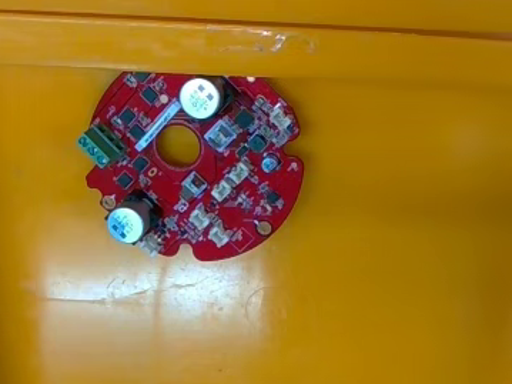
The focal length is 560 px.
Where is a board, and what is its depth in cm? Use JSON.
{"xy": [196, 164], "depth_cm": 23.1}
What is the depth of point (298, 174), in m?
0.23
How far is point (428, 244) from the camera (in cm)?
26.2
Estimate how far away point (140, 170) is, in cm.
23.5
